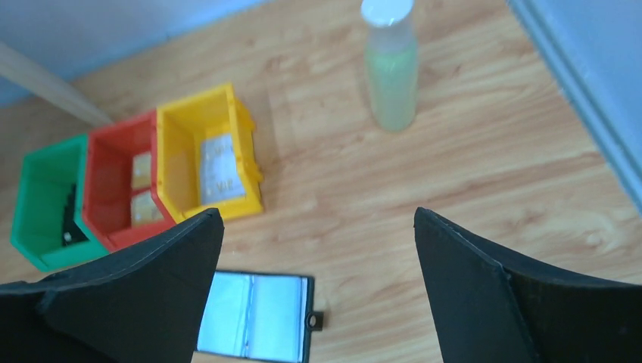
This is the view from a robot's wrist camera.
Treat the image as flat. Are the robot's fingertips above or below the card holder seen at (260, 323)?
above
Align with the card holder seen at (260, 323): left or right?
left
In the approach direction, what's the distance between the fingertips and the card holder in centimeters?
3.9
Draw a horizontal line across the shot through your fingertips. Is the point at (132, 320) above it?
no
